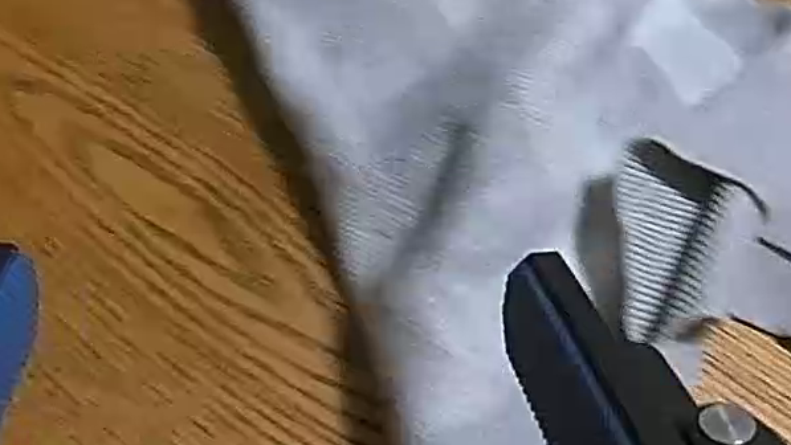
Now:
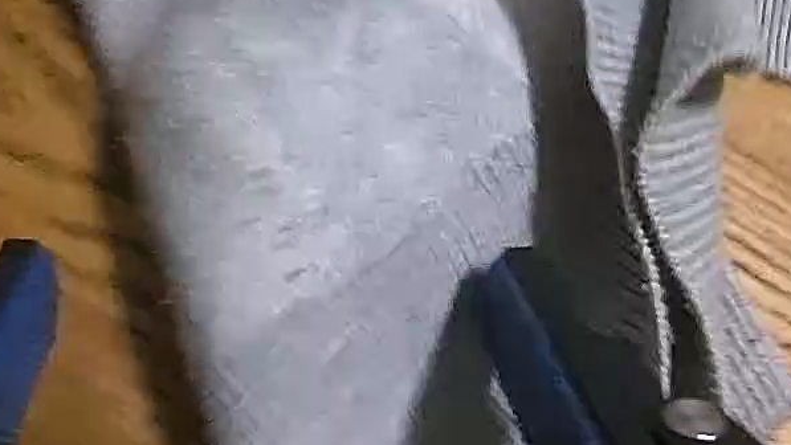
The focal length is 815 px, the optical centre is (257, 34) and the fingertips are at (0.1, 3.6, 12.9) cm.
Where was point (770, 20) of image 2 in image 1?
[750, 289]
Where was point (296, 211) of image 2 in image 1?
[468, 375]
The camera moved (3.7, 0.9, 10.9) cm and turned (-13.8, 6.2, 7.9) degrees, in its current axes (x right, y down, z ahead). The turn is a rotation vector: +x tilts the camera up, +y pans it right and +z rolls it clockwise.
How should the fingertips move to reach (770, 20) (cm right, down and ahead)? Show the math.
Match in image 1: (750, 289)
Lens distortion: too large to triangulate
Estimated depth ≈ 17.7 cm
Right of the camera ≈ 13.0 cm
Down from the camera ≈ -0.3 cm
Offset = (right, down, depth) - fingertips = (13.0, -0.3, 17.7) - (0.1, 3.6, 12.9) = (12.9, -3.9, 4.8) cm
Between the fingers? no
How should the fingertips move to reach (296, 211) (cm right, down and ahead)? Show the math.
Match in image 1: (468, 375)
Lens distortion: too large to triangulate
Estimated depth ≈ 13.5 cm
Right of the camera = (x - centre x) · depth / focal length = (296 - 257) · 13.5 / 815 = 0.6 cm
Down from the camera = (y - centre y) · depth / focal length = (211 - 34) · 13.5 / 815 = 2.9 cm
Offset = (right, down, depth) - fingertips = (0.6, 2.9, 13.5) - (0.1, 3.6, 12.9) = (0.5, -0.7, 0.6) cm
Between the fingers? maybe
